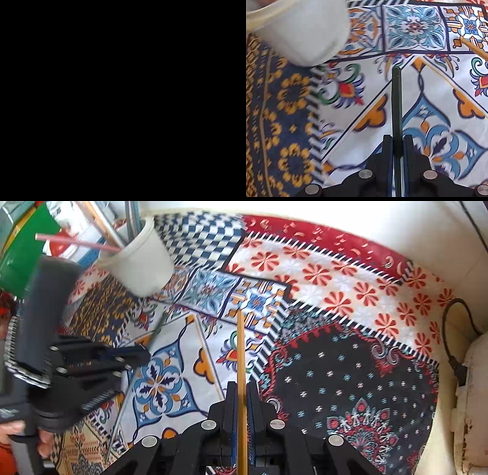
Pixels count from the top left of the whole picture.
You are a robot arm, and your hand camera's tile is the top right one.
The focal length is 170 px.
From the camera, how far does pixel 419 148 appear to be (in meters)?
0.145

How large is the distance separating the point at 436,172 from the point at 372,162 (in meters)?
0.036

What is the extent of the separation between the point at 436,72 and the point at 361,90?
0.242 feet

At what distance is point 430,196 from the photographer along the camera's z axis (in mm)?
65

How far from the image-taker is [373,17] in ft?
0.575

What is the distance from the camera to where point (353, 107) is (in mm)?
158

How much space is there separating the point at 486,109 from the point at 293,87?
19.8 cm

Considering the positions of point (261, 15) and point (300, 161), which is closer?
point (261, 15)

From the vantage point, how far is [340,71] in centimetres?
16.6

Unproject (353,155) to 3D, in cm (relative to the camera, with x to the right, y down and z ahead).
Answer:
(-1.4, 5.1, 14.9)

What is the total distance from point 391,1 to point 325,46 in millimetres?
96

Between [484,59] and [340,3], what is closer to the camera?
[340,3]

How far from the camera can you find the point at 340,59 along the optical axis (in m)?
0.169

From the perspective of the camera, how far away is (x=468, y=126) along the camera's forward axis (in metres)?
0.143

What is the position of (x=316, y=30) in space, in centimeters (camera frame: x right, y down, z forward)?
(-4.0, -5.1, 12.3)

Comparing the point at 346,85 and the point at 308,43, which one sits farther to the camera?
the point at 346,85

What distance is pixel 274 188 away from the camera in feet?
0.489
